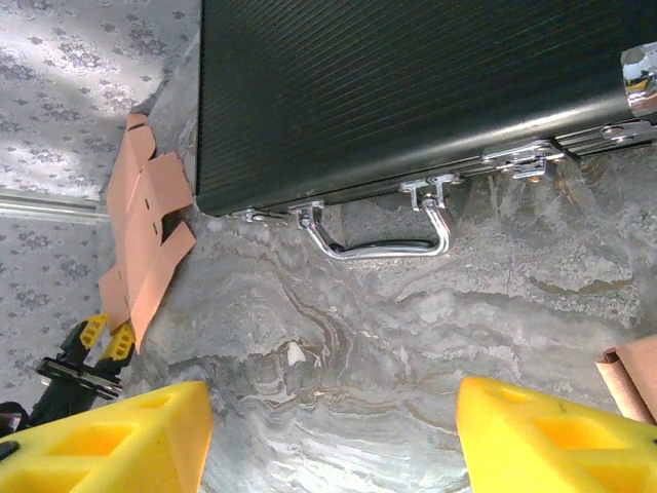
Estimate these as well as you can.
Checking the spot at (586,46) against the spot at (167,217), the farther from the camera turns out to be the spot at (167,217).
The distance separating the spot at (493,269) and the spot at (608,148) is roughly 7.5 centimeters.
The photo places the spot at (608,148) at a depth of 15.7 centimeters.
